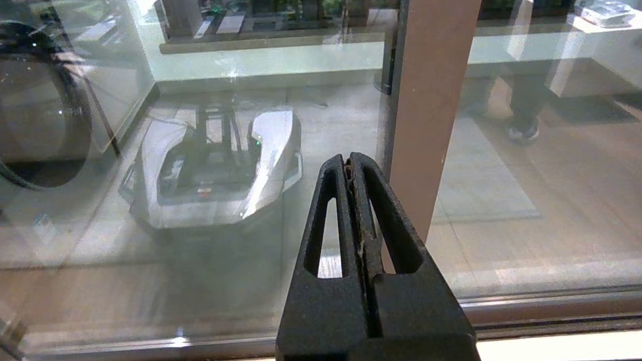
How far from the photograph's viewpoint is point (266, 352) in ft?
3.063

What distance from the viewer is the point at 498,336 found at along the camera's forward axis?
38.71 inches

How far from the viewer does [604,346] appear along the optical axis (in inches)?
37.47

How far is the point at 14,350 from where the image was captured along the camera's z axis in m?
0.937

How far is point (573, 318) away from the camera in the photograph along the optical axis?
3.296ft

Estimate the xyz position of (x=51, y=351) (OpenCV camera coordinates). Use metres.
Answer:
(-0.723, 0.457, 0.963)

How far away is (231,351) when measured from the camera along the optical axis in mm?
939

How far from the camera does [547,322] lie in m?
1.014

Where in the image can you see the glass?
(124, 142)

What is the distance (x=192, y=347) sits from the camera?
36.85 inches
